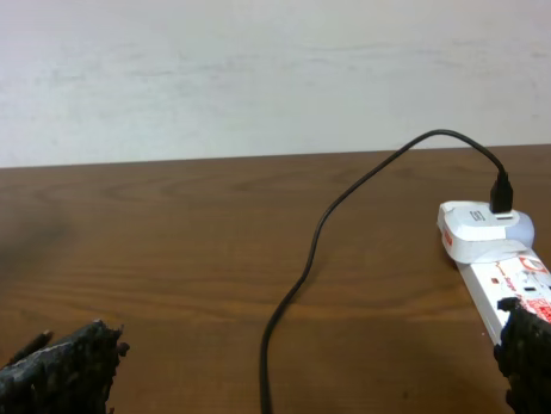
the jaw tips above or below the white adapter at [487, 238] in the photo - below
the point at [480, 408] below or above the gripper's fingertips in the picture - below
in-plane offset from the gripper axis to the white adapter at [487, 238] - right by 15.6 cm / down by 8.1 cm
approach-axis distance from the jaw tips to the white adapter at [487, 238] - 21.2 cm
